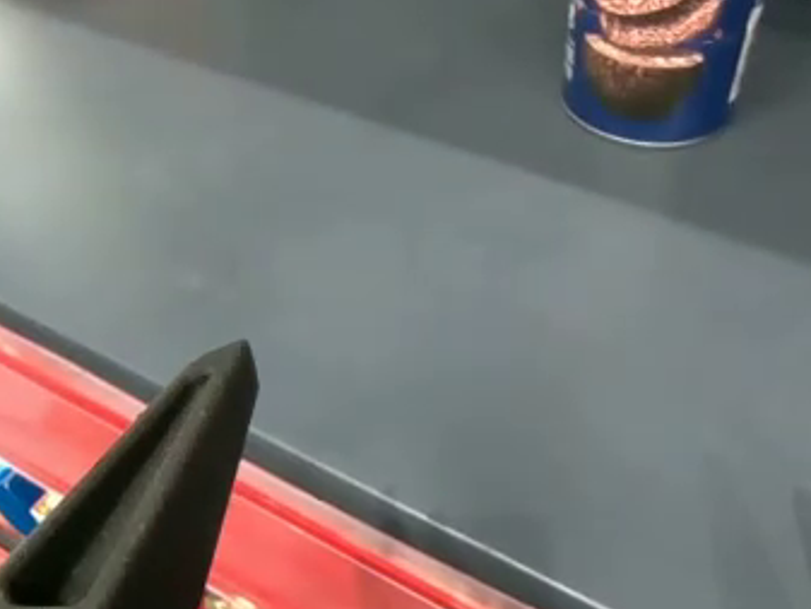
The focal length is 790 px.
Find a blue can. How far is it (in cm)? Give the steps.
Position in the image: (662, 13)
Edges: (566, 54), (747, 54)
Size in the image = 747 - 566 = 181 px
Physical size ~ 6.8 cm
Distance from the camera = focal length * physical size / size in the image = 790 * 6.8 / 181 = 29.7 cm
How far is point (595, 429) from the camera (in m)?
0.22
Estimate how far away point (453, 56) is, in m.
0.35
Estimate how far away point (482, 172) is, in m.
0.29
